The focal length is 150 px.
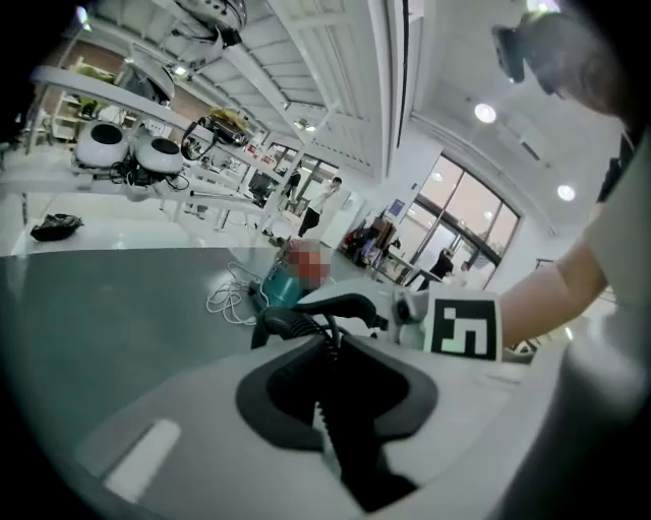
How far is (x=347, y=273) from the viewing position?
259.4cm

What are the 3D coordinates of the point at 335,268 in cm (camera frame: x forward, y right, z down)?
(247.6, 8.6, 16.2)

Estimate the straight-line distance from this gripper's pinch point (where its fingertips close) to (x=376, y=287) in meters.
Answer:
0.079

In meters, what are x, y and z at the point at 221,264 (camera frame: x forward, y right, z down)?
(0.939, -0.756, 0.041)

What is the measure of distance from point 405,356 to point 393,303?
9.3 cm

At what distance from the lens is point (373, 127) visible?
6.767 ft

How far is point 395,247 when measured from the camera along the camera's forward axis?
139.88 inches

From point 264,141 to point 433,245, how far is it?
15.522 ft

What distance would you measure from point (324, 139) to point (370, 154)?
1573 mm

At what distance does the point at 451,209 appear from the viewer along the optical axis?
12.457ft

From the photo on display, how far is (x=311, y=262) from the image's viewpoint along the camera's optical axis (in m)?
0.752

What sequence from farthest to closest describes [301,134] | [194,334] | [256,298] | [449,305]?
[301,134] → [256,298] → [194,334] → [449,305]

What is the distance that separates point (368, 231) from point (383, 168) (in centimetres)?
165.8

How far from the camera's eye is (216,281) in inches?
30.82

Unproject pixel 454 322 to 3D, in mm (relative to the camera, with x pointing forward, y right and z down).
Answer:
(101, 103, 53)

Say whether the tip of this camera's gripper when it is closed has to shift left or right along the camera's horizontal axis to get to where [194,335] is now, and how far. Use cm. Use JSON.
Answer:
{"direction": "left", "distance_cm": 55.4}

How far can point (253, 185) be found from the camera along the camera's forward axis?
4604 millimetres

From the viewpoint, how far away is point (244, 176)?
1494mm

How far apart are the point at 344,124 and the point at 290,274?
365.7cm

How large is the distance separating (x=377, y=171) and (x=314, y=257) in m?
3.848

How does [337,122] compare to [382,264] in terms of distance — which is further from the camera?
[382,264]

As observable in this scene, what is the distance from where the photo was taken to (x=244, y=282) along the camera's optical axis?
937mm

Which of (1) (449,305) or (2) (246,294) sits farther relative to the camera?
(2) (246,294)

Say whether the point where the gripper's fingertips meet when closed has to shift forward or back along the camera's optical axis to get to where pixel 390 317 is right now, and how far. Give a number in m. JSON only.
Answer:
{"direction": "forward", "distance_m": 0.040}

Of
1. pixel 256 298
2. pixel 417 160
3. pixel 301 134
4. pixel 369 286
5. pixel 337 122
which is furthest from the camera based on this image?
pixel 417 160

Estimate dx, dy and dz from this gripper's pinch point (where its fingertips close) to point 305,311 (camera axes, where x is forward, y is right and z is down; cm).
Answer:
(6.3, -3.6, 0.8)
